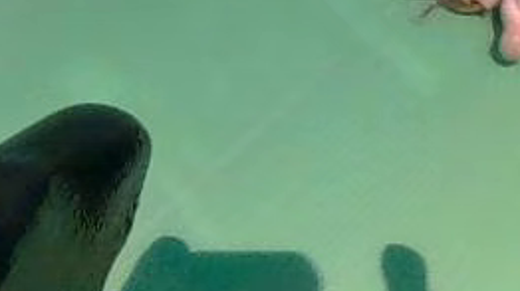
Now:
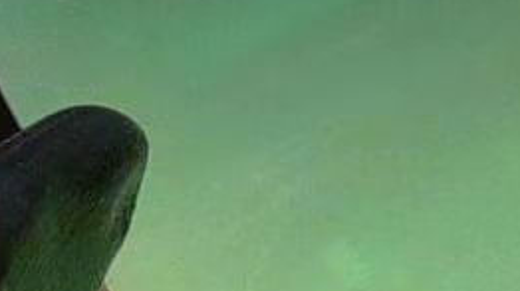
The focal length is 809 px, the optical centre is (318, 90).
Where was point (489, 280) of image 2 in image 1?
[257, 83]
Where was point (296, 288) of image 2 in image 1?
[28, 120]
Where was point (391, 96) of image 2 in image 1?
out of view
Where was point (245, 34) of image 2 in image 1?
out of view
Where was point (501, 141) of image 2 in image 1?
out of view
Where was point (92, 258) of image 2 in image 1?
on the gripper
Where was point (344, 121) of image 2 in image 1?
out of view
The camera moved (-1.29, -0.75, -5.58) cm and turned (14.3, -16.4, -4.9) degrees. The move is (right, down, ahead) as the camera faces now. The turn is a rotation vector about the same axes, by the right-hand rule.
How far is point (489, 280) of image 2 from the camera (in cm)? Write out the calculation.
Match in image 1: (257, 83)
Lens distortion: small
With the camera's turn undone = (257, 83) rotated by (-14.3, 16.4, 4.9) degrees = (486, 297)
Shift in y = 297 − 280 = 17 px
Pixels from centre = 297 − 90 = 207 px
Depth = (focal length × move down − pixels from centre × move ahead) ÷ shift = (809 × (-0.75) − 207 × (-5.58)) ÷ 17 = (-606.75 − (-1155.06)) ÷ 17 = 548.31 ÷ 17 = 32.3 cm
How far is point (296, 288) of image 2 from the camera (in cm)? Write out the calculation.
Match in image 1: (28, 120)
Lens distortion: small
With the camera's turn undone = (28, 120) rotated by (-14.3, 16.4, 4.9) degrees = (256, 306)
Shift in x = 256 − 296 = -40 px
Pixels from centre = 256 − 318 = -62 px
Depth = (focal length × move right − pixels from centre × move ahead) ÷ shift = (809 × (-1.29) − (-62) × (-5.58)) ÷ (-40) = (-1043.61 − 345.96) ÷ (-40) = -1389.57 ÷ (-40) = 34.7 cm
